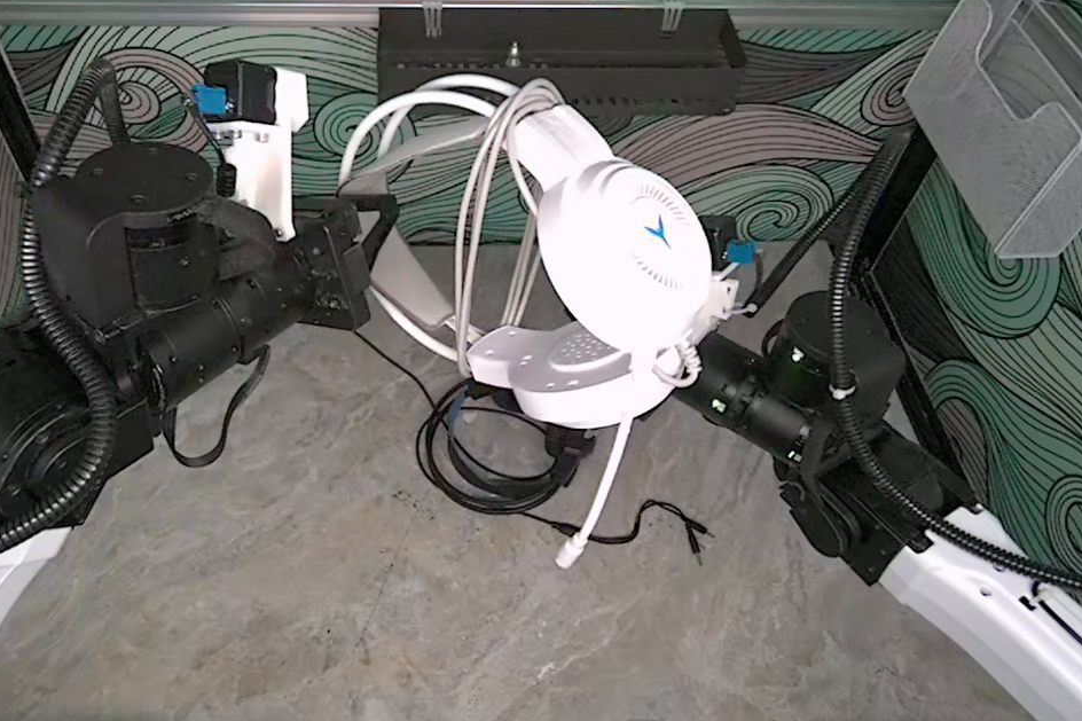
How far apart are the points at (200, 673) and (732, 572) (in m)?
0.578
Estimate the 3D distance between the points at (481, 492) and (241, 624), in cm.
30.6
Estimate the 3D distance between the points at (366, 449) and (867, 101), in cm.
80.5
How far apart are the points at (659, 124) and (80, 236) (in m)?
0.956
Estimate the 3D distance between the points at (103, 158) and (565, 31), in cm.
73.9
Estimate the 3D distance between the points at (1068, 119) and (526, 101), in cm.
65.5
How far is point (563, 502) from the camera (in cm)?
97.2
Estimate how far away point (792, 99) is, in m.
1.102
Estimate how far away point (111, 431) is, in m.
0.355
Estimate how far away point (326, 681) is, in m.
0.845
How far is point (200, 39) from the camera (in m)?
1.037
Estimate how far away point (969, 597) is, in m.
0.467
